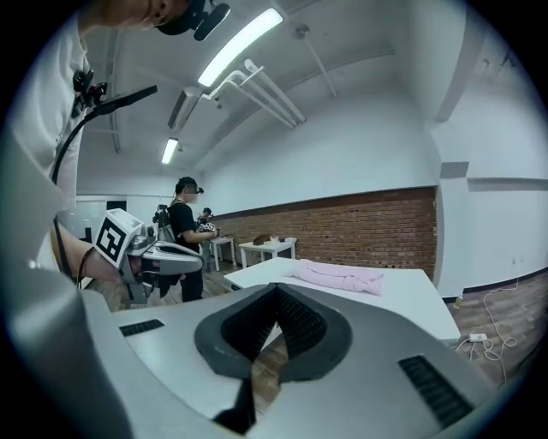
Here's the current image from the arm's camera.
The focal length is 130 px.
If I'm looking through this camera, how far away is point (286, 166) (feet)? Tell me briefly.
6.9 ft.
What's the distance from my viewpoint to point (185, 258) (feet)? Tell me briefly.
I'd estimate 0.6 ft.
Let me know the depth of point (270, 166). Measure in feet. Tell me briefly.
7.6 ft, roughly.
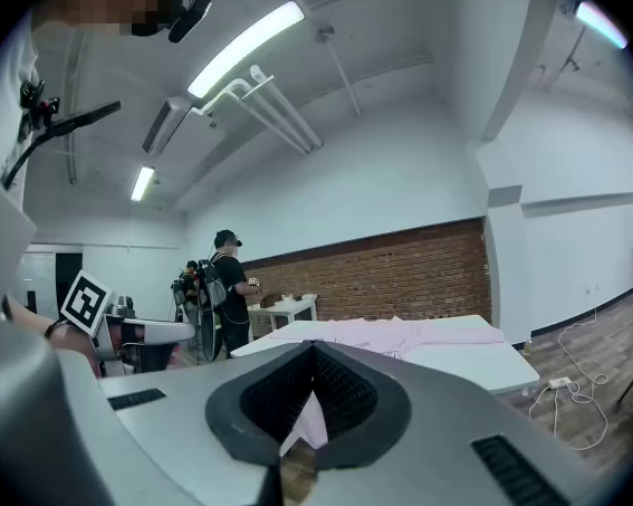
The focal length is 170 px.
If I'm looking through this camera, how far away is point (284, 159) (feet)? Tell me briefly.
7.7 ft.
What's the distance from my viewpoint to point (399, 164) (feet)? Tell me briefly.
I'd estimate 5.4 ft.
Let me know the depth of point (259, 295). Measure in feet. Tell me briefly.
8.7 ft, roughly.
